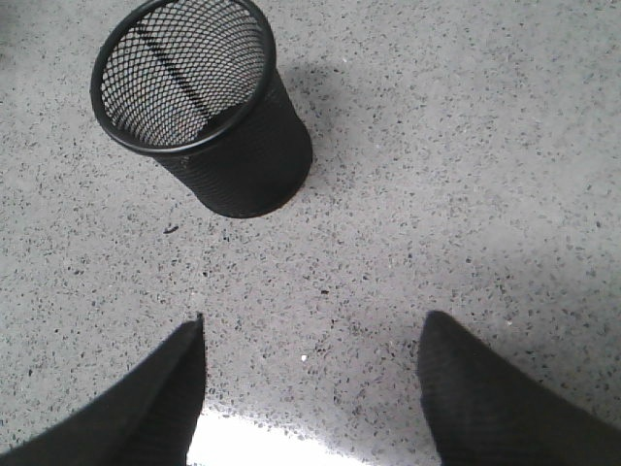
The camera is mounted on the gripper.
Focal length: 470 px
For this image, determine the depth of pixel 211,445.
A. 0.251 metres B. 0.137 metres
A
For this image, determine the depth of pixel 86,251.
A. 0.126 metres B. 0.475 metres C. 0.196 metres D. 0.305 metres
D
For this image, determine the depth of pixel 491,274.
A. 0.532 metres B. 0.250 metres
B
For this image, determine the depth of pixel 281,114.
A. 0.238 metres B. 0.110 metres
A
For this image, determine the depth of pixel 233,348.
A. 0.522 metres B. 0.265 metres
B
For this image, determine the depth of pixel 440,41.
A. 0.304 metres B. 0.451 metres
A
